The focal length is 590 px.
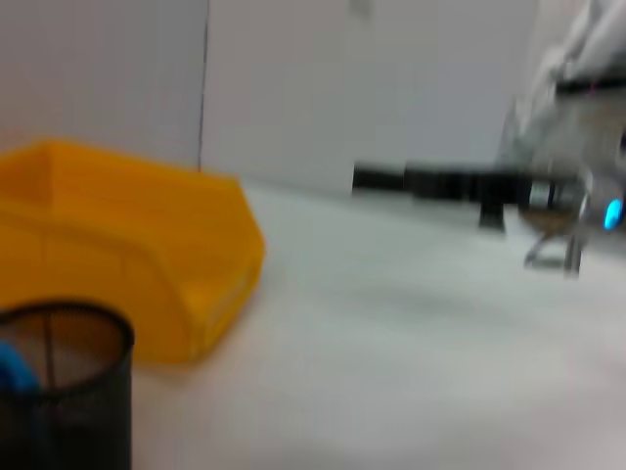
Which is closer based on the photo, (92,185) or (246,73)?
(92,185)

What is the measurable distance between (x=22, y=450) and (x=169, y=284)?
141 millimetres

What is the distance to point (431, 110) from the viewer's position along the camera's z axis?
73.7 centimetres

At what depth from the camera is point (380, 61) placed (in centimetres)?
73.2

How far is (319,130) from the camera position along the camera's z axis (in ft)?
2.57

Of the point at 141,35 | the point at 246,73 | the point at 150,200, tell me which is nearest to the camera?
the point at 150,200

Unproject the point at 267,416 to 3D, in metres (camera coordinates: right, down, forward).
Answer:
(-0.028, 0.127, 0.425)

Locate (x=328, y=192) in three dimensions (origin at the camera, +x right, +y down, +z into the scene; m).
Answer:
(0.029, -0.062, 0.810)

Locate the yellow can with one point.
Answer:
[127, 246]

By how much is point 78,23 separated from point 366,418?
1.386 feet

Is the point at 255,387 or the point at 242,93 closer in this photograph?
the point at 255,387

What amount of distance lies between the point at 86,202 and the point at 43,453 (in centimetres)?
29.9

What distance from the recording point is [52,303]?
0.35 m

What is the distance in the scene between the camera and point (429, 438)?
0.42 m

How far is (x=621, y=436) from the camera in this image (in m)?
0.45

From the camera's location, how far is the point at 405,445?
16.32 inches

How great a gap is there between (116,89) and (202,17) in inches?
7.96

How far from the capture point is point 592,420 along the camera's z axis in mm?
466
